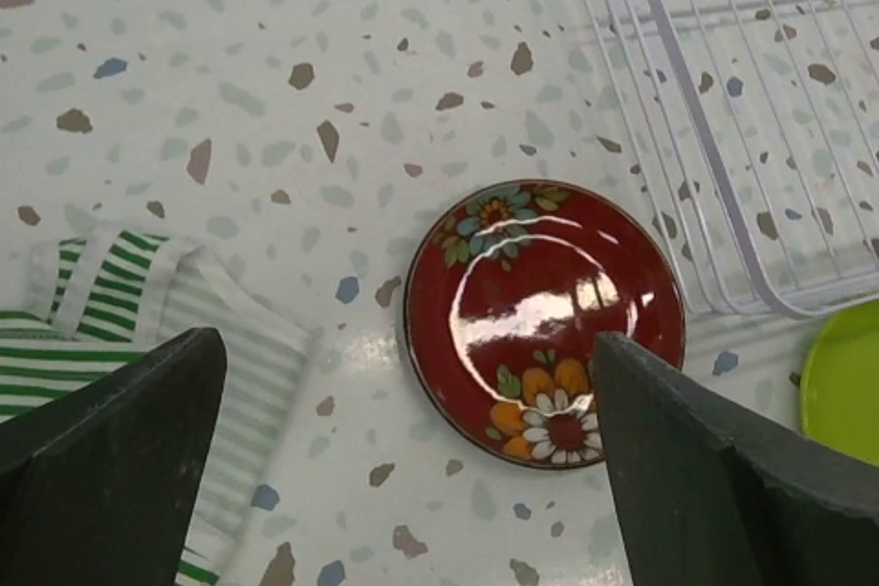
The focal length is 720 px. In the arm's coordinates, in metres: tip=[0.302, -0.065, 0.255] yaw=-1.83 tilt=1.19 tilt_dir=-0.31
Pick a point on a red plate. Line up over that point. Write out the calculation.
Red plate: pixel (544, 319)
Where the gripper would land: (361, 427)
Offset right in the picture ≈ 0.100 m
Offset up in the picture ≈ 0.060 m
Picture right, in the arm's axes = (cos(yaw), sin(yaw)) = (cos(-1.83), sin(-1.83)) = (-0.256, -0.967)
Picture up, in the arm's axes = (-sin(yaw), cos(yaw)) = (0.967, -0.256)
Move = offset right * picture right + offset up * picture up = 0.100 * (-0.256, -0.967) + 0.060 * (0.967, -0.256) = (0.032, -0.112) m
Goal = tip + move = (0.302, -0.065) + (0.032, -0.112) = (0.334, -0.177) m
Distance to move = sqrt(0.032^2 + (-0.112)^2) = 0.116 m
Lined up before moving (within 0.02 m)? 0.116 >= 0.02, so no
